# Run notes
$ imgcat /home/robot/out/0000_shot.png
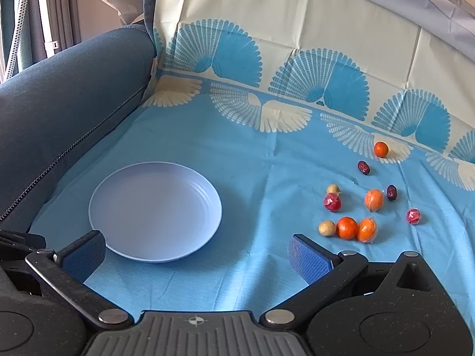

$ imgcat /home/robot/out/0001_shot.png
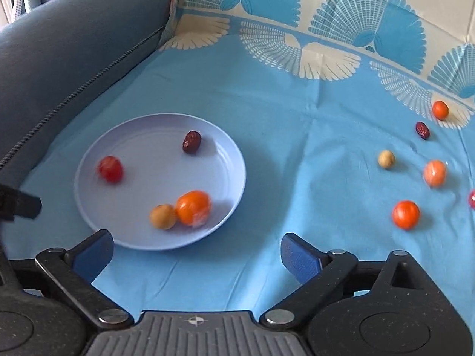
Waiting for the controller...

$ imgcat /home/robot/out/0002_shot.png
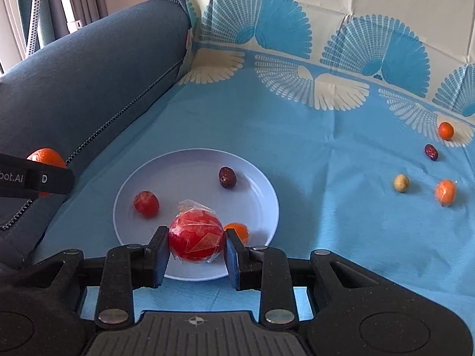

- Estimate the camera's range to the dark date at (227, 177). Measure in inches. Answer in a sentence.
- Its depth is about 14.4 inches.
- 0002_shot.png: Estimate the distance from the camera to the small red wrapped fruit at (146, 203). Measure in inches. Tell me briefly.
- Maybe 13.3 inches.
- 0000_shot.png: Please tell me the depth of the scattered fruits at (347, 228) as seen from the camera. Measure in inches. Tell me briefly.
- About 15.5 inches from the camera.
